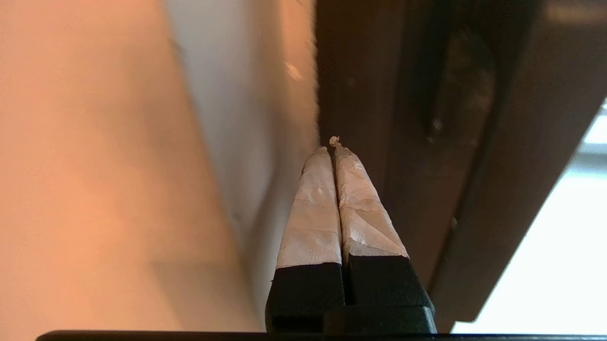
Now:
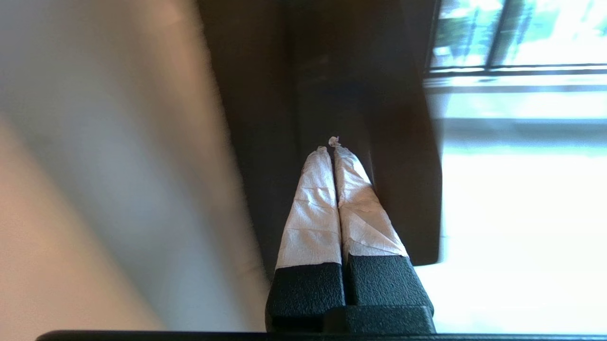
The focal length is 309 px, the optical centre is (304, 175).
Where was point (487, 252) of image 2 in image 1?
[547, 291]
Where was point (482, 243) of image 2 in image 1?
[542, 281]
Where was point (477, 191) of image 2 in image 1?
[538, 223]
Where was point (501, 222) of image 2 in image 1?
[565, 261]
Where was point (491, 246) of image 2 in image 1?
[551, 286]
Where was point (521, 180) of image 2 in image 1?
[592, 217]
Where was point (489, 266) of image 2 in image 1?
[548, 307]
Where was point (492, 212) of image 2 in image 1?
[555, 248]
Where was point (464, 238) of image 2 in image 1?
[521, 273]
